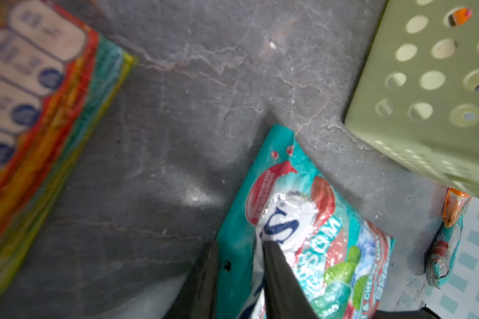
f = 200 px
Q: gripper axis vs the teal candy bag @ x=289, y=208: inside 1.3 centimetres?
A: no
Q: Looking at the image, is the pale green basket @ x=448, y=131 situated on the gripper's left or right?
A: right
Q: Report the pale green basket's offset above or below the gripper's aim line in the gripper's own frame. Use centimetres.
A: up by 5.2 centimetres
Q: how much further does the gripper need to advance to be level with the pale green basket
Use centimetres.
A: 1.7 centimetres
